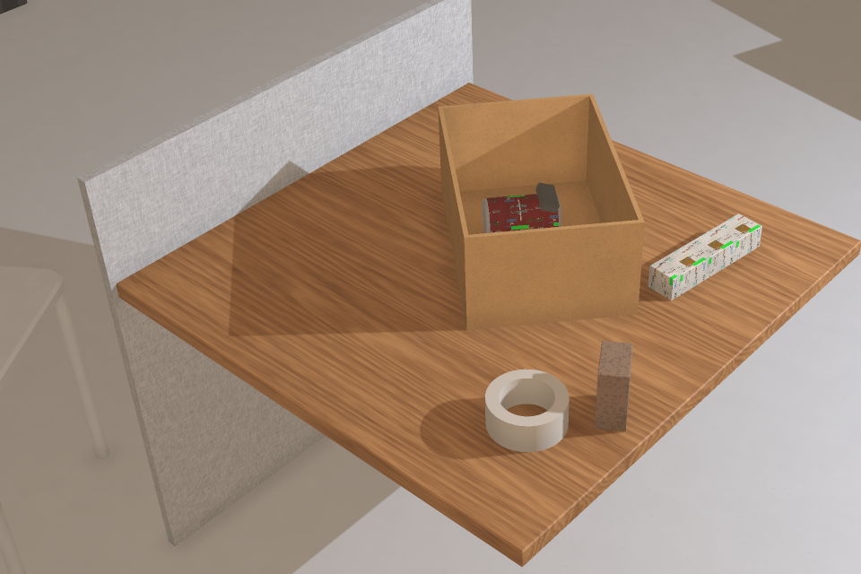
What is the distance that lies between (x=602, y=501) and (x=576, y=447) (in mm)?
793

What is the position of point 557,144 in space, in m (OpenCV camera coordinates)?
(0.216, -0.242, 2.152)

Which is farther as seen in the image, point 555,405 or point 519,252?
point 519,252

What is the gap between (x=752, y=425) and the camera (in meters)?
2.595

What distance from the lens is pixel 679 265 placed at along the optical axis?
1.935 m

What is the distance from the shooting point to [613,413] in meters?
1.695

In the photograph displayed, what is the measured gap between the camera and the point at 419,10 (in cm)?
232.0

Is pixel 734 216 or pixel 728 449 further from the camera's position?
pixel 728 449

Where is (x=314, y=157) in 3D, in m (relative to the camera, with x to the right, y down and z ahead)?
(-0.208, -0.232, 2.257)

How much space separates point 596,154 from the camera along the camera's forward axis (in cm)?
208.3

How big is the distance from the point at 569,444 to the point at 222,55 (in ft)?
8.652

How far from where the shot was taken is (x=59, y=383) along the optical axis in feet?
9.149

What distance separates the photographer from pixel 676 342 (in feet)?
6.087

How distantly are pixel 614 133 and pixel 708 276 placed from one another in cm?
161.7

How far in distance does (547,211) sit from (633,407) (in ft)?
1.360

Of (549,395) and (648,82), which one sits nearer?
(549,395)

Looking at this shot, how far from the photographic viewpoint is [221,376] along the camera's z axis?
230.7cm
